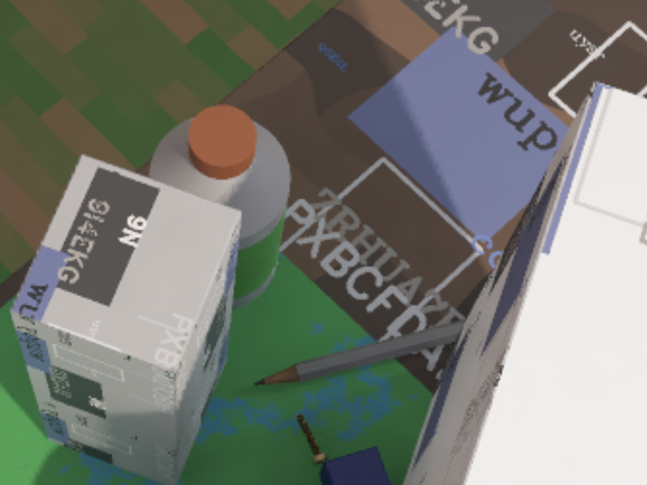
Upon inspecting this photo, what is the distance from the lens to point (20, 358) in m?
0.751

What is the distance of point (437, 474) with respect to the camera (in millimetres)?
558

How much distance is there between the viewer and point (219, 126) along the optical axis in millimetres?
661

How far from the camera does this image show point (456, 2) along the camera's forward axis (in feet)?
2.809

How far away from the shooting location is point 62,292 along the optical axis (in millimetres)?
569

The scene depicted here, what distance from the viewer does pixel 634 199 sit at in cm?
49.2

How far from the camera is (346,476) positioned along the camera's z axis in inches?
28.17
